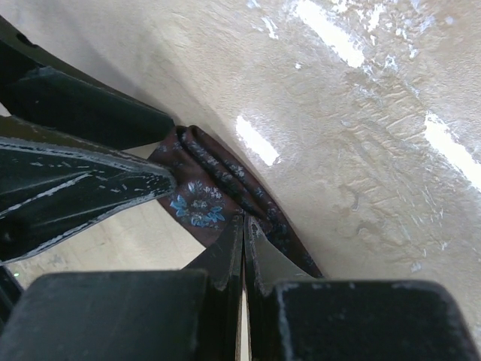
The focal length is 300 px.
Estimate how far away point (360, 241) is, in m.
0.148
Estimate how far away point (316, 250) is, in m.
0.158
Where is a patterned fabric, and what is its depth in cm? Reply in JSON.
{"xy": [216, 191], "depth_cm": 15.1}
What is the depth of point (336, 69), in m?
0.137
